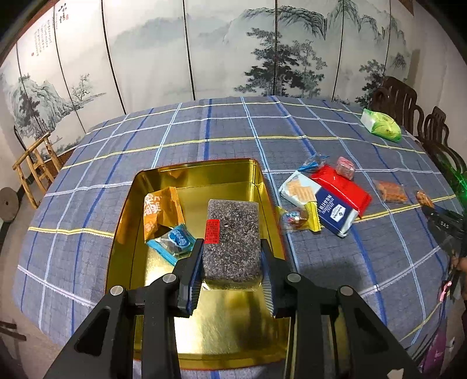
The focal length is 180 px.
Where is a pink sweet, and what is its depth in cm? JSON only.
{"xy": [346, 168], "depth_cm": 25.3}
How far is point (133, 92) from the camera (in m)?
0.871
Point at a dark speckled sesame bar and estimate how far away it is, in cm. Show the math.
Location: (232, 239)
Edges: (204, 244), (261, 244)
Apparent size = 261 - 204 = 57 px
Physical size ≈ 3.4 cm
Distance from the camera = focal length · physical size / apparent size = 180 · 3.4 / 57 = 10.7 cm
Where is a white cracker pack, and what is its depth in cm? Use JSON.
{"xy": [298, 187], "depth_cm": 24.9}
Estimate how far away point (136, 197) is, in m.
0.226
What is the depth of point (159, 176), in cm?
24.9
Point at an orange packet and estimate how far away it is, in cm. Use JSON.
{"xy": [159, 213], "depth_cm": 20.5}
